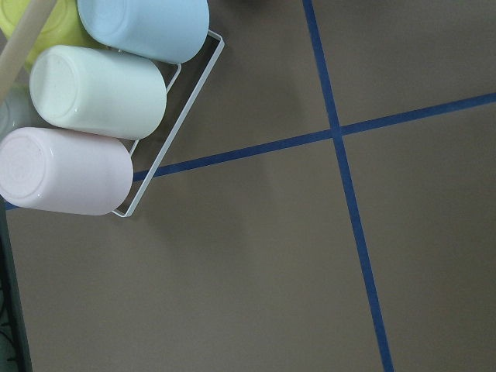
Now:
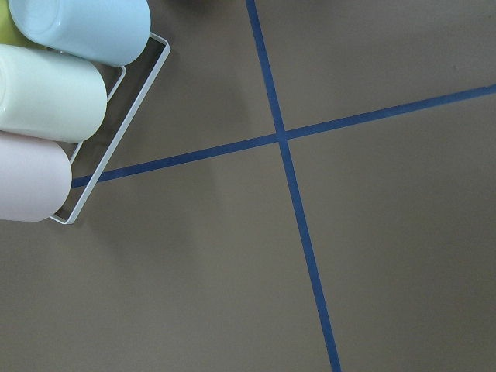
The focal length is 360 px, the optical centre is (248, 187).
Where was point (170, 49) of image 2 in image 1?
[224, 45]
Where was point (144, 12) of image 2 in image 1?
[203, 10]
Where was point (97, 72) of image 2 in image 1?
[157, 70]
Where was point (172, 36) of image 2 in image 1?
[226, 32]
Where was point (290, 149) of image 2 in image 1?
[344, 145]
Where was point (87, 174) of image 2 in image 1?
[144, 169]
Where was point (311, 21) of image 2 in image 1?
[369, 12]
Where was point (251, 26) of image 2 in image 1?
[306, 19]
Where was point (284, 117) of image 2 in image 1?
[339, 112]
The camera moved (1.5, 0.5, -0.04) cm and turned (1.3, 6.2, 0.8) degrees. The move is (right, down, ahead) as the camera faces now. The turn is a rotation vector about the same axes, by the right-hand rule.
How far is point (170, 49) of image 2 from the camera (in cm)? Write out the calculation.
Match in image 1: (224, 45)
Lens distortion: small
With the camera's turn undone = (224, 45) rotated by (-1.3, -6.2, -0.8) degrees = (183, 53)
Shift in x = 183 - 170 = 13 px
Pixels from centre = 183 - 248 = -65 px
Depth = (focal length × move right - pixels from centre × move ahead) / shift = (360 × 1.5 - (-65) × (-0.04)) / 13 = (540 - 2.6) / 13 = 537.4 / 13 = 41.3 cm
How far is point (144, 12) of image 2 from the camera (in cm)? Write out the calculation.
Match in image 1: (203, 10)
Lens distortion: small
With the camera's turn undone = (203, 10) rotated by (-1.3, -6.2, -0.8) degrees = (161, 18)
Shift in x = 161 - 144 = 17 px
Pixels from centre = 161 - 248 = -87 px
Depth = (focal length × move right - pixels from centre × move ahead) / shift = (360 × 1.5 - (-87) × (-0.04)) / 17 = (540 - 3.48) / 17 = 536.52 / 17 = 31.6 cm
